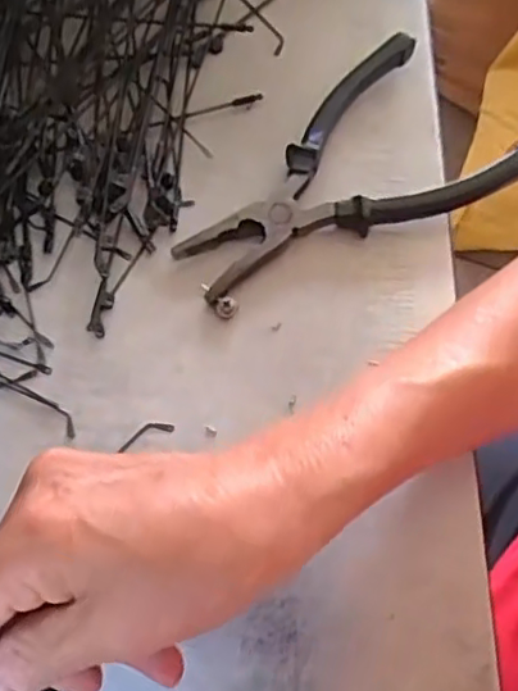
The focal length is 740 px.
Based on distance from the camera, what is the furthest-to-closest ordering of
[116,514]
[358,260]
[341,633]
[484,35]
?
[484,35], [358,260], [341,633], [116,514]

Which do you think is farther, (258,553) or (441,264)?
(441,264)

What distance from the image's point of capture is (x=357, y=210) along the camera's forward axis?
1.195 feet

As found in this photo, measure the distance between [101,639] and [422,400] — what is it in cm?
12.6

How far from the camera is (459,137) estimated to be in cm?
149.5

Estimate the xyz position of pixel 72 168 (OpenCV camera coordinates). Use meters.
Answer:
(-0.097, -0.091, 0.380)

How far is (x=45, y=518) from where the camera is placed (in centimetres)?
20.8

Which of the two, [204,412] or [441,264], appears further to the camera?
[441,264]

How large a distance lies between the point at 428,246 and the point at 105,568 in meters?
0.24

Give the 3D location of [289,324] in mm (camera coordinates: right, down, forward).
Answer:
(13, -9, 353)

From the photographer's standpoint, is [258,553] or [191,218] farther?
[191,218]

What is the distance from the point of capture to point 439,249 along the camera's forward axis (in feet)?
1.22

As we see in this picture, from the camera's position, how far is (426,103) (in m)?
0.42

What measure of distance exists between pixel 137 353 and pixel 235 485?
0.444ft

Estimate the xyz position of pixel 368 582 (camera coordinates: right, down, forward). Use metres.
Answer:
(0.043, 0.096, 0.303)

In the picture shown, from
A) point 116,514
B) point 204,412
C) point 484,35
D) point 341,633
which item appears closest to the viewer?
point 116,514

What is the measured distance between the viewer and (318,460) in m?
0.23

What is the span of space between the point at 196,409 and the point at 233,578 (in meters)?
0.13

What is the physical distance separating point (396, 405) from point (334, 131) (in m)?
0.20

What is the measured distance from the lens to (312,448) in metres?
0.24

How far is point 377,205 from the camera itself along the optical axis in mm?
365

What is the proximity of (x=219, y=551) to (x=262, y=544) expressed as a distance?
13 millimetres

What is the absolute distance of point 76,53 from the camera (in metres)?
0.39
